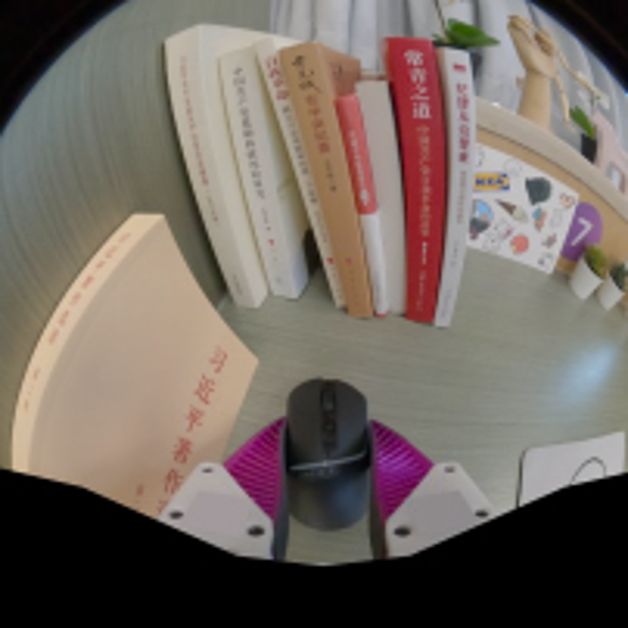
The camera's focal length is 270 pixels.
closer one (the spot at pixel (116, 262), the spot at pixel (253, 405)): the spot at pixel (116, 262)
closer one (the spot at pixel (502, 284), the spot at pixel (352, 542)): the spot at pixel (352, 542)
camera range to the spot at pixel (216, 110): 12.4 cm
